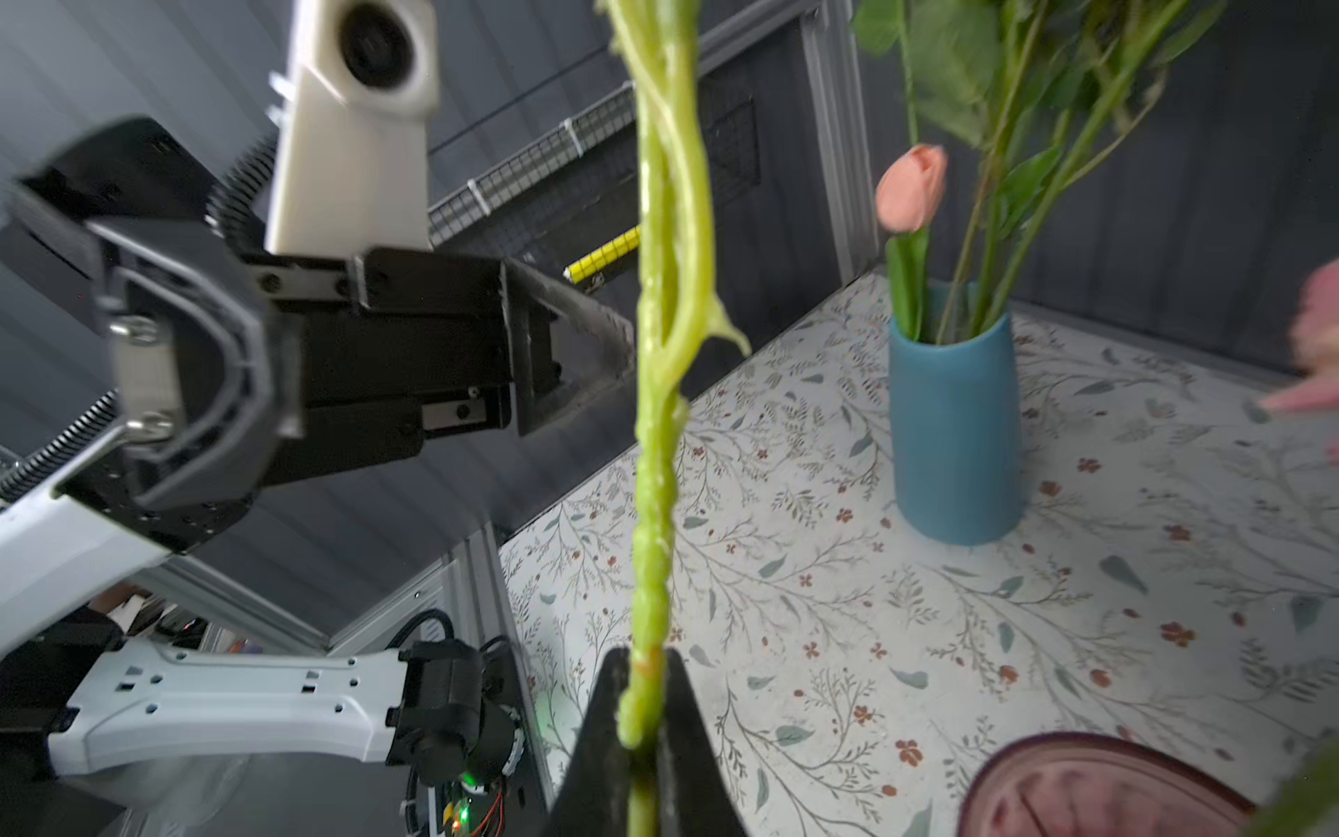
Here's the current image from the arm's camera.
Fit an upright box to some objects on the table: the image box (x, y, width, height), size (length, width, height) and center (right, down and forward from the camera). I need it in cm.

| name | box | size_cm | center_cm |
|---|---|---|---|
| blue vase | [889, 314, 135, 231] | [8.8, 3.7, 20.7] | [22.7, 3.1, 38.4] |

